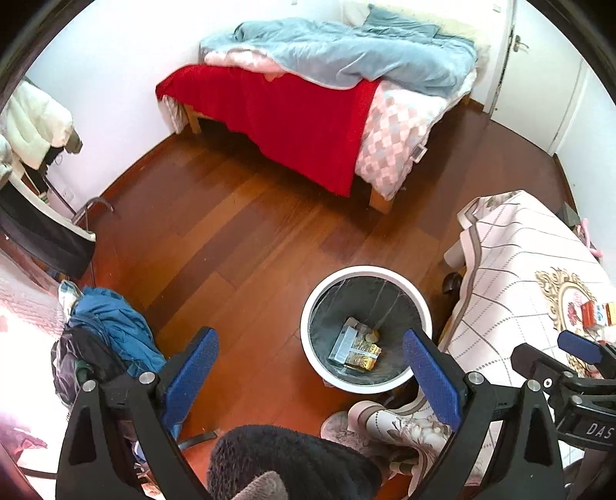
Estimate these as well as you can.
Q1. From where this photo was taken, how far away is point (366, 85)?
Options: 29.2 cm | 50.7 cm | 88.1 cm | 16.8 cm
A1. 50.7 cm

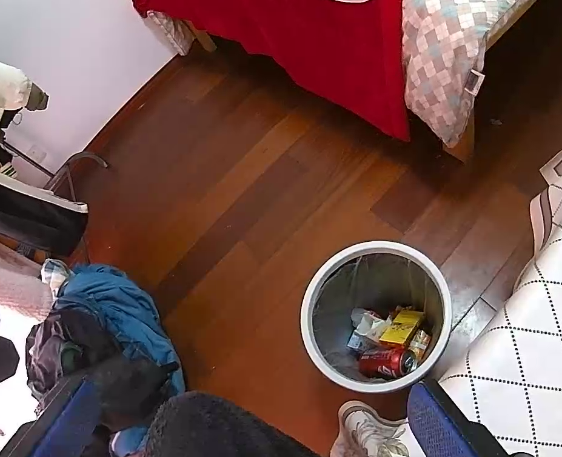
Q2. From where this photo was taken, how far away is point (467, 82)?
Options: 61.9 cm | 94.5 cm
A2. 61.9 cm

